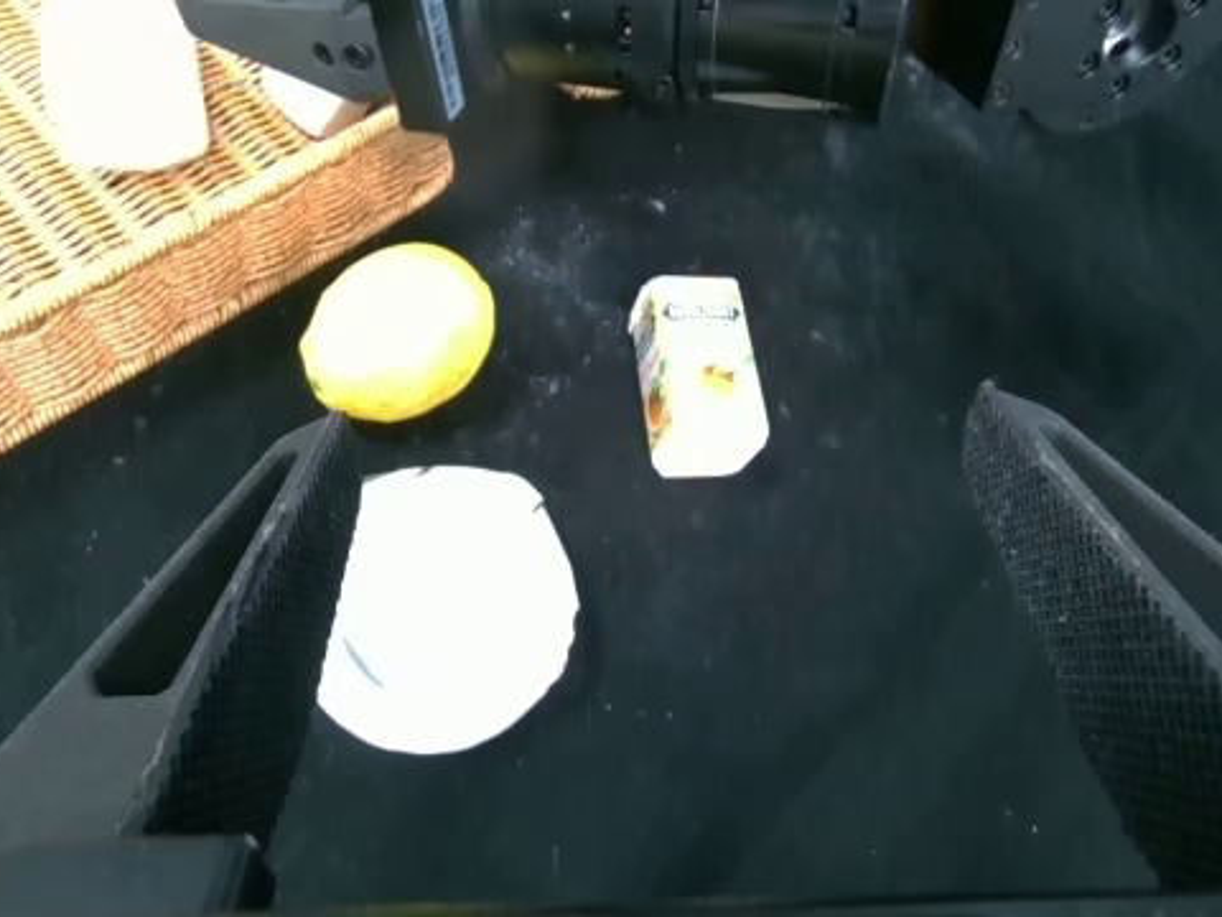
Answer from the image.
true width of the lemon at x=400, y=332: 3 in
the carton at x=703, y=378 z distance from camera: 13 in
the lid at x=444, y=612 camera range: 12 in
